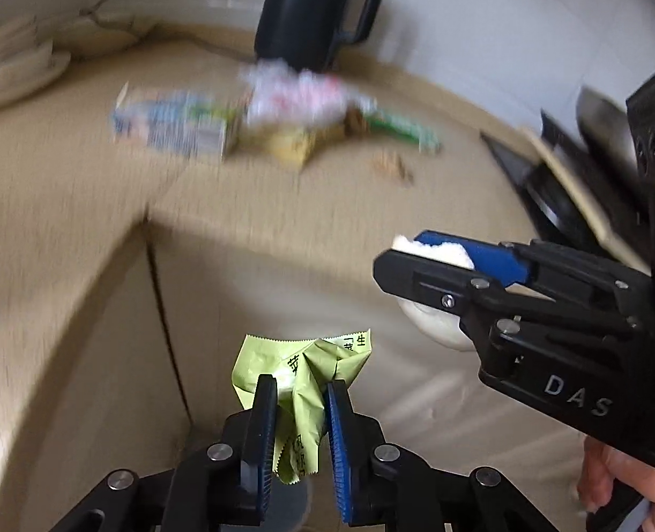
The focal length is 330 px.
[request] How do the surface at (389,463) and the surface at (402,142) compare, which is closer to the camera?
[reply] The surface at (389,463)
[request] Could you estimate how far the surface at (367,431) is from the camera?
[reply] 83 millimeters
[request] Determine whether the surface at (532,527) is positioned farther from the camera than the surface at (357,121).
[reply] No
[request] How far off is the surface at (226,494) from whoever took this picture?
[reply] 59 millimeters
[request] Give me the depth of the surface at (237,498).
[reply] 58 millimeters
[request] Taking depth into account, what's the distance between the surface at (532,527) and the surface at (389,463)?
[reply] 40 millimeters
